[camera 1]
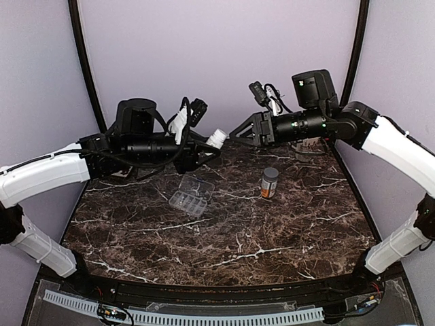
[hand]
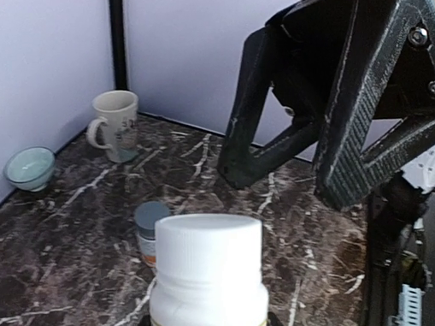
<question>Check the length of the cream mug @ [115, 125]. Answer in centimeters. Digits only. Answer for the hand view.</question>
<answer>15.4</answer>
